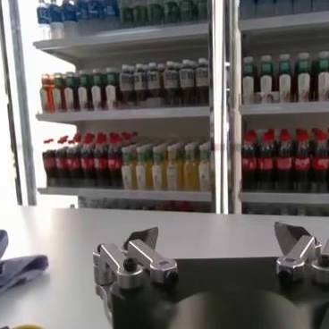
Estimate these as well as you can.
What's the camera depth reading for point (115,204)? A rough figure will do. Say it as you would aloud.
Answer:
one hundred sixty-five centimetres
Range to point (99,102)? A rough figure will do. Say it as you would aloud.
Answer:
one hundred forty-four centimetres
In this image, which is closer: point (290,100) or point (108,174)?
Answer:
point (290,100)
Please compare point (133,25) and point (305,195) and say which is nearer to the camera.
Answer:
point (305,195)
